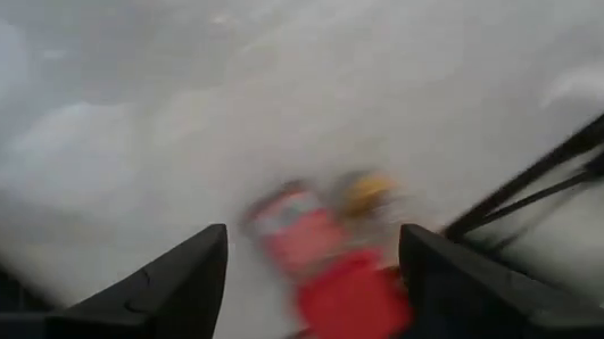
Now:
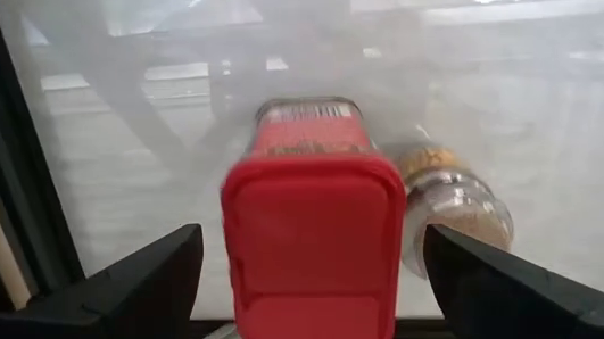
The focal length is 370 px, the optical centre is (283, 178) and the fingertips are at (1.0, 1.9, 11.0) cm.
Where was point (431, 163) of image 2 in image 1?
[369, 191]
